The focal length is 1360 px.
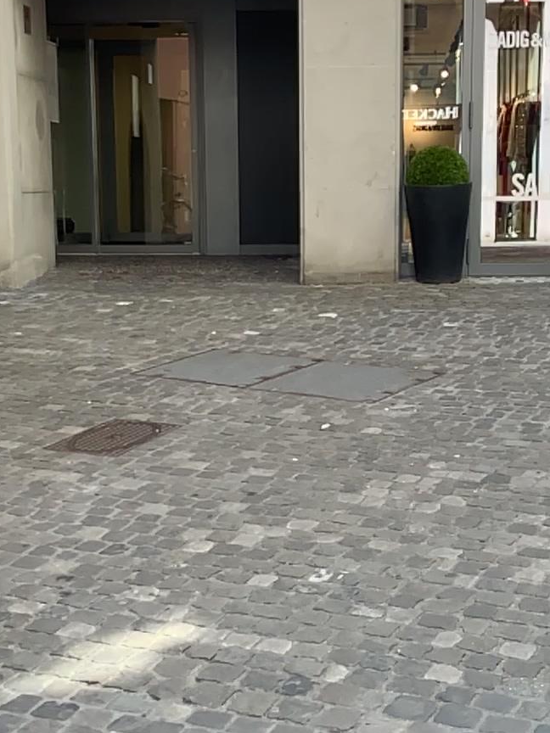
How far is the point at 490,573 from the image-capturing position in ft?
12.7

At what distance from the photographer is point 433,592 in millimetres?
3733

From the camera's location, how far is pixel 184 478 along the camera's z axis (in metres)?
4.89

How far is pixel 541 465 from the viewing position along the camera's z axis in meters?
4.84

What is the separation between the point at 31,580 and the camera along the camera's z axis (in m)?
3.95

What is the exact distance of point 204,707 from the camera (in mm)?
3089
